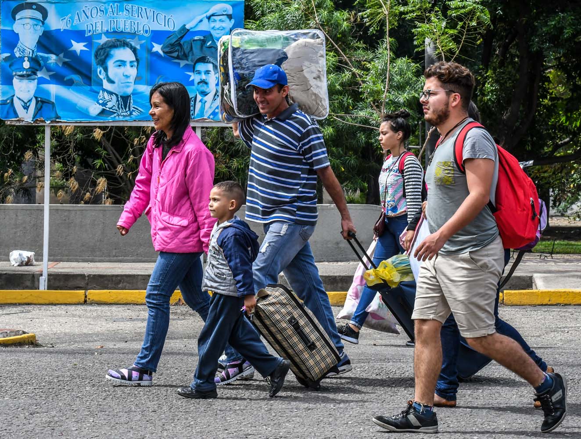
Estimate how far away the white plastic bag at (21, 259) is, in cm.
2396.9
